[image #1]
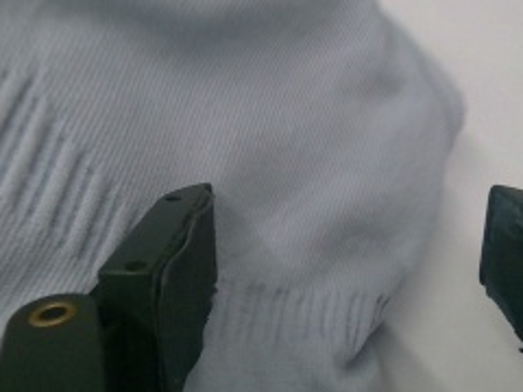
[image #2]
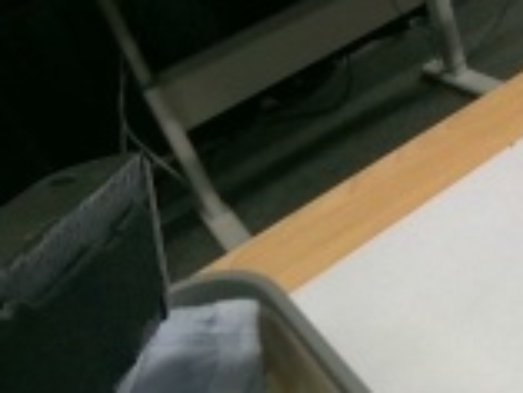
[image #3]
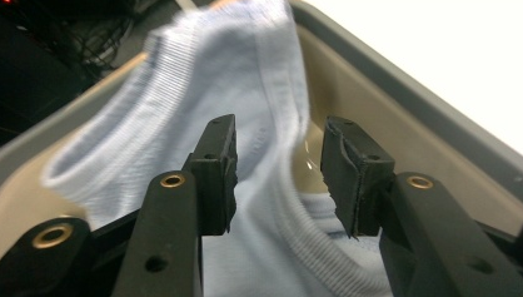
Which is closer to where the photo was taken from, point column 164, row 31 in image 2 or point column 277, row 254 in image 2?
point column 277, row 254 in image 2
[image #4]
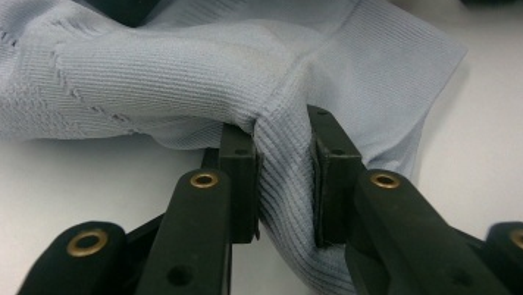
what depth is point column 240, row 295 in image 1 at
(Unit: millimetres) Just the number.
110
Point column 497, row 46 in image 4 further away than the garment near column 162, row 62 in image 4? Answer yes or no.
yes
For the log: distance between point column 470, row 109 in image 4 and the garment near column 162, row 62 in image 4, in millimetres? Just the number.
145
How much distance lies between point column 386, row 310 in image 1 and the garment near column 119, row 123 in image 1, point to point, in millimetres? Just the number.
88
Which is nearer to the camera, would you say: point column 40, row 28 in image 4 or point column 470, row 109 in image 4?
point column 40, row 28 in image 4
